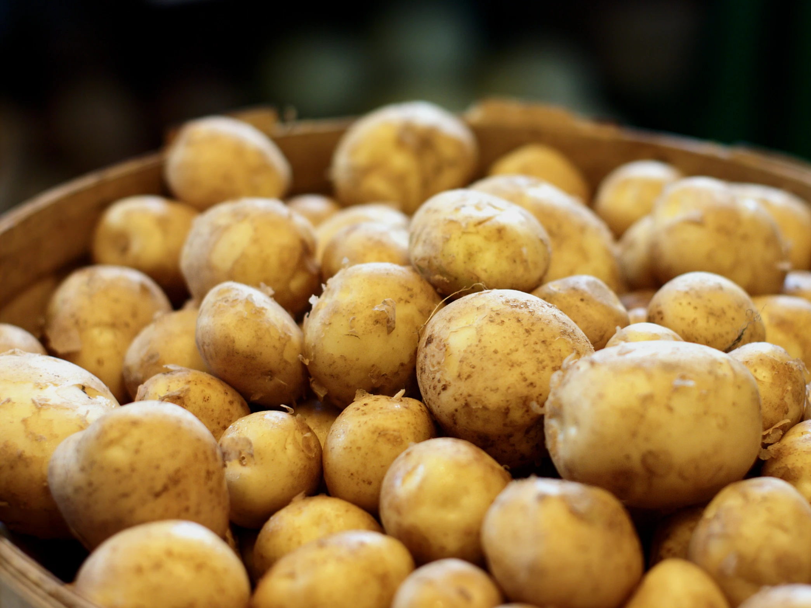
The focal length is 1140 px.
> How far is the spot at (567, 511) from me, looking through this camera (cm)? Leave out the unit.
32.2
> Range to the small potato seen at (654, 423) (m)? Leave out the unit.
0.335
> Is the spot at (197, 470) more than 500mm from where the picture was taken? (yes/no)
no
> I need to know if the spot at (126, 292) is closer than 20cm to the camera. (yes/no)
no
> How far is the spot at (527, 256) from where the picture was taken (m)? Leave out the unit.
0.407
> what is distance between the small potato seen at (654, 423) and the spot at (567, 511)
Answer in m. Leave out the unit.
0.038
